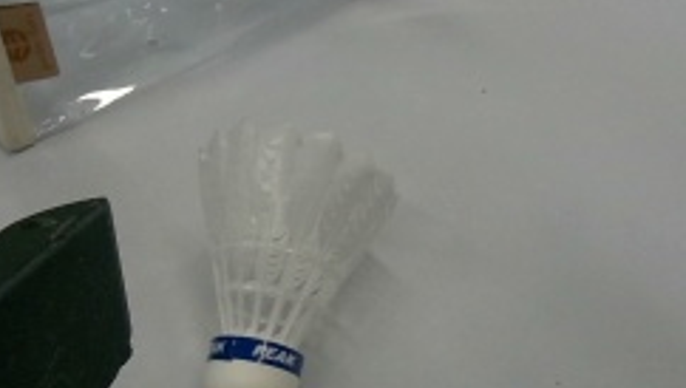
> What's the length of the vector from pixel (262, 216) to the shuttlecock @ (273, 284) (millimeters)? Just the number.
19
